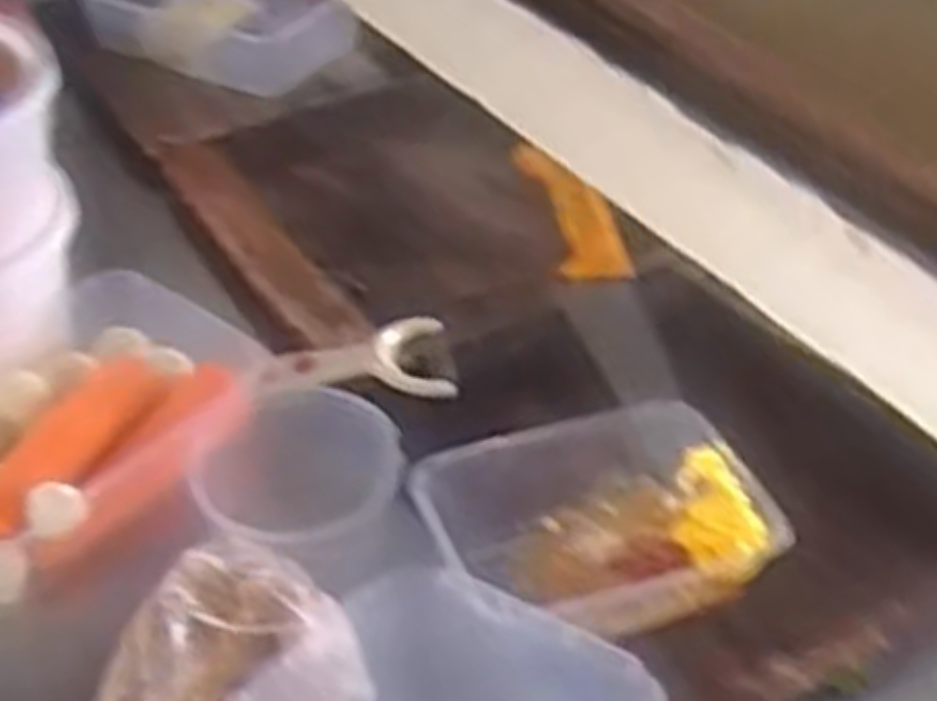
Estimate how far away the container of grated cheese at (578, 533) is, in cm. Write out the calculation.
Edge pixels: (447, 560), (764, 485)
Actual size ≈ 17.5 cm
Apparent size = sqrt((764 - 447)^2 + (560 - 485)^2) = 326 px
Focal length ≈ 1410 px
Distance = focal length * actual size / apparent size = 1410 * 17.5 / 326 = 75.7 cm
